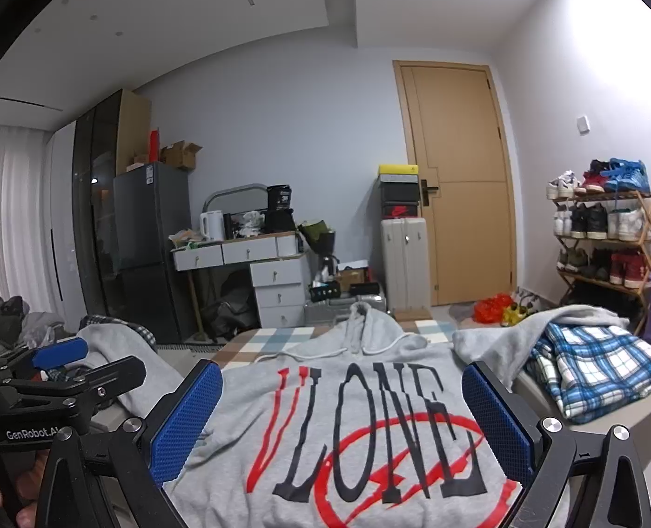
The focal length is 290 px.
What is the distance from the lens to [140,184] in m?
1.83

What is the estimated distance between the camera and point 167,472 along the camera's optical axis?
62mm

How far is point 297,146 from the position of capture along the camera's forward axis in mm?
2196

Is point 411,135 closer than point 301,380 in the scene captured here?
No

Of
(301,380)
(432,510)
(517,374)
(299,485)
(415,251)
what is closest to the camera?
(432,510)

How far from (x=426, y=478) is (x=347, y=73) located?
8.612 feet

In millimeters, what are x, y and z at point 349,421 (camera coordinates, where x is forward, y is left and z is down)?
(411, -36, 254)

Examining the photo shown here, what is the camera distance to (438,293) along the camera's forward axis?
2.27 metres

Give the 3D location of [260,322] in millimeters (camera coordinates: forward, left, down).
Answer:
(2018, 474, 425)

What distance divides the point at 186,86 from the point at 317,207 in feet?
6.08

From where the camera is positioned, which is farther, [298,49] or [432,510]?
[298,49]

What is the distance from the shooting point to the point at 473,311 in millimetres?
2005

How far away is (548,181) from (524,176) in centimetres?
36.3

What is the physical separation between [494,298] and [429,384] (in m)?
1.71

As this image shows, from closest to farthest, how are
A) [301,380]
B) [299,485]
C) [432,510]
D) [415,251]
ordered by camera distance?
[432,510], [299,485], [301,380], [415,251]

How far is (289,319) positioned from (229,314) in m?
0.47

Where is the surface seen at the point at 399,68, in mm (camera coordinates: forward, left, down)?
(2009, -611, -1719)

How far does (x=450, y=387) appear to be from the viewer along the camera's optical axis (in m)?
0.45

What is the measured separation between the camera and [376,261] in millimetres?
2276

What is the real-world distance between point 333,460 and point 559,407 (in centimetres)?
32.5

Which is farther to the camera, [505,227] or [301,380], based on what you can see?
[505,227]

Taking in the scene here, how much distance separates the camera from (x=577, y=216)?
39.50 inches

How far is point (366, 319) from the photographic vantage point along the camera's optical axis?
2.630 ft
